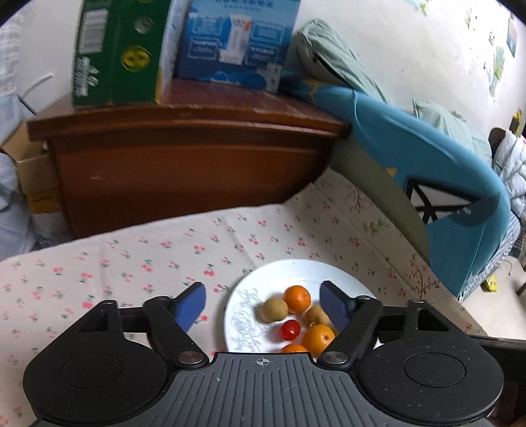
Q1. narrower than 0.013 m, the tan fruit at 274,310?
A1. No.

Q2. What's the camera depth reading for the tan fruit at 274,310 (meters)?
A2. 0.245

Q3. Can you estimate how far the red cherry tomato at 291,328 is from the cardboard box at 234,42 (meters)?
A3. 0.540

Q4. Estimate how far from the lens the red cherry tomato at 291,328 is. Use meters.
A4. 0.237

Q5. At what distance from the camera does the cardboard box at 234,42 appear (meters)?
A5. 0.416

